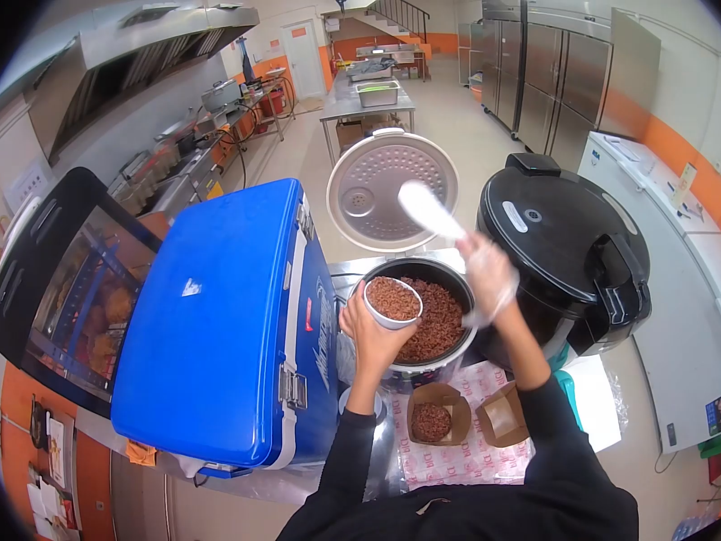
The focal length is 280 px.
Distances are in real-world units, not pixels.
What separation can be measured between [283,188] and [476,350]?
0.567 m

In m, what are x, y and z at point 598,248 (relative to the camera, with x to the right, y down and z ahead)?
(0.383, -0.040, 0.328)

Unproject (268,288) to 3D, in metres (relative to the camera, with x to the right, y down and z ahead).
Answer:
(-0.123, 0.023, 0.357)

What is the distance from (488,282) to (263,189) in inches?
17.23

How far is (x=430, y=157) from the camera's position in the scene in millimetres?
467

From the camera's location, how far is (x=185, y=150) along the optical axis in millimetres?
1983

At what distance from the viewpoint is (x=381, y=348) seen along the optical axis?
382mm

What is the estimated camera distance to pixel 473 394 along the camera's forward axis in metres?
0.556

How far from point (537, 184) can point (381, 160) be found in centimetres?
31.9

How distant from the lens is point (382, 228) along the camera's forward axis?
56.3cm

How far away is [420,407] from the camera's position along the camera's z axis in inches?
21.25

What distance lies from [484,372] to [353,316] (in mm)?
389

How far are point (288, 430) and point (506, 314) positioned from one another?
0.287 metres

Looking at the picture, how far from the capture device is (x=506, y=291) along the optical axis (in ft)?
0.955

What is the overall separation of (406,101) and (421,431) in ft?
7.044

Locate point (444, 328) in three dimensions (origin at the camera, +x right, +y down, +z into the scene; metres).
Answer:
(0.170, 0.117, 0.539)

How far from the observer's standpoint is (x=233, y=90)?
2687 mm

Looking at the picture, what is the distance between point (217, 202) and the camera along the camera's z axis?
20.26 inches
